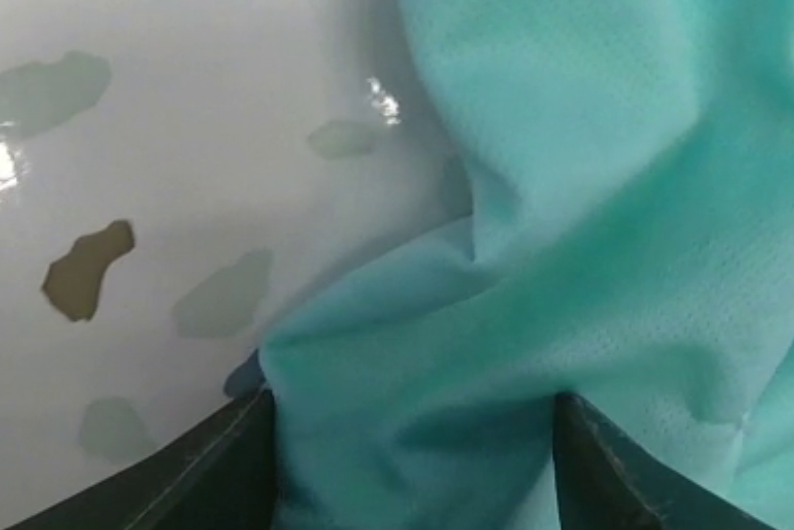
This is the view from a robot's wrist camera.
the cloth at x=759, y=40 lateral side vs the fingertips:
right
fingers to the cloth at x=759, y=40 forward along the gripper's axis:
2 inches
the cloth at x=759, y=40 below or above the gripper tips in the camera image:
above
